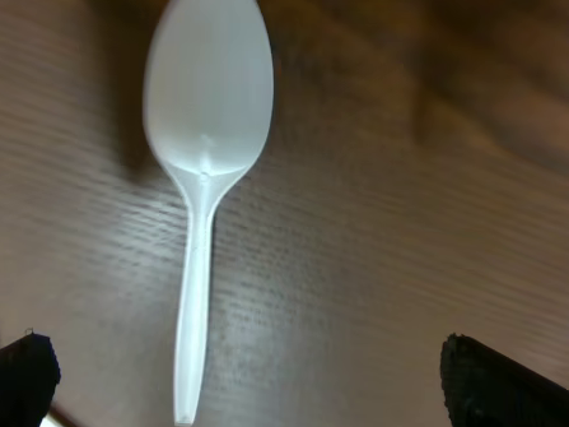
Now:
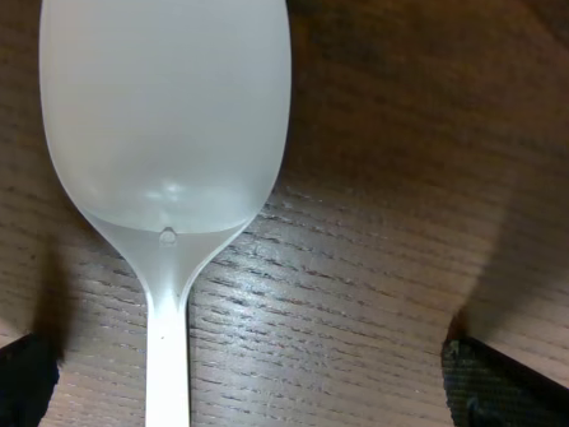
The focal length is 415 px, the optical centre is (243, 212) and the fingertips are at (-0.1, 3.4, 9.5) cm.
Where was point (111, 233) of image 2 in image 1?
[172, 170]
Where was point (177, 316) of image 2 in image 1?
[206, 231]
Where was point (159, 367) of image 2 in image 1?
[191, 272]
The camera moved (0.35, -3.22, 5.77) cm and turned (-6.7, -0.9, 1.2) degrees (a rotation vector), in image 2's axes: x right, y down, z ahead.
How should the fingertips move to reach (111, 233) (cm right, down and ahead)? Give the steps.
Same point in image 1: (172, 170)
Lens distortion: small
Without the rotation = (172, 170) rotated by (6.7, 0.9, -1.2) degrees = (176, 122)
Shift in y = 122 − 233 = -111 px
Pixels from centre = 122 − 212 = -90 px
Depth = (focal length × move down − pixels from centre × move ahead) ÷ shift = (415 × (-3.22) − (-90) × 5.77) ÷ (-111) = (-1336.3 − (-519.3)) ÷ (-111) = -817 ÷ (-111) = 7.4 cm
Right of the camera = (x − centre x) × depth ÷ focal length = (111 − 243) × 7.4 ÷ 415 = -2.4 cm
Down from the camera = (y − centre y) × depth ÷ focal length = (233 − 212) × 7.4 ÷ 415 = 0.4 cm
Offset = (right, down, depth) − fingertips = (-2.4, 0.4, 7.4) − (-0.1, 3.4, 9.5) = (-2.3, -3.0, -2.1) cm
Between the fingers? no
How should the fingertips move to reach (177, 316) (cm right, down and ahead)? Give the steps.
Same point in image 1: (206, 231)
Lens distortion: small
Without the rotation = (206, 231) rotated by (6.7, 0.9, -1.2) degrees = (212, 183)
Shift in y = 183 − 316 = -133 px
Pixels from centre = 183 − 212 = -29 px
Depth = (focal length × move down − pixels from centre × move ahead) ÷ shift = (415 × (-3.22) − (-29) × 5.77) ÷ (-133) = (-1336.3 − (-167.33)) ÷ (-133) = -1168.97 ÷ (-133) = 8.8 cm
Right of the camera = (x − centre x) × depth ÷ focal length = (177 − 243) × 8.8 ÷ 415 = -1.4 cm
Down from the camera = (y − centre y) × depth ÷ focal length = (316 − 212) × 8.8 ÷ 415 = 2.2 cm
Offset = (right, down, depth) − fingertips = (-1.4, 2.2, 8.8) − (-0.1, 3.4, 9.5) = (-1.3, -1.2, -0.7) cm
Between the fingers? maybe
